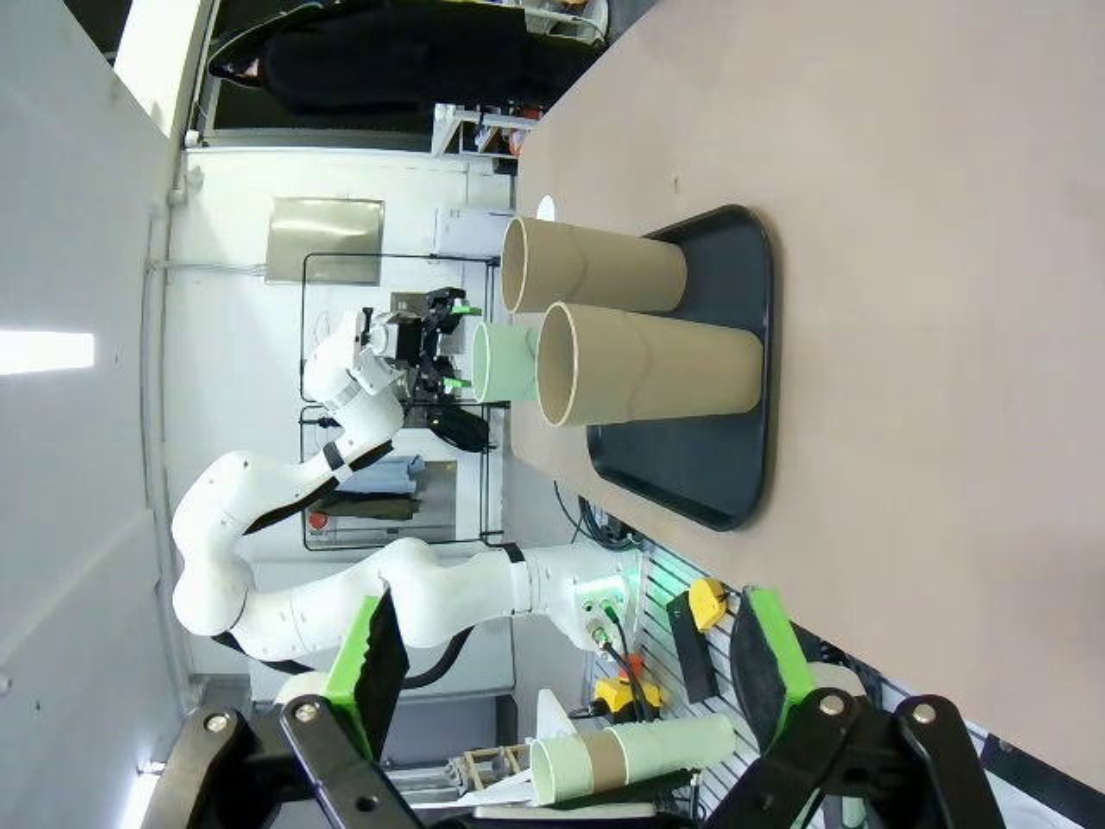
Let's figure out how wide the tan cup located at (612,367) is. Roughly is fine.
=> 7 centimeters.
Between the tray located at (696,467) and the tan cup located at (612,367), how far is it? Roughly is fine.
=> 19 centimeters.
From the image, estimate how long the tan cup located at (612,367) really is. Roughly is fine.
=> 17 centimeters.
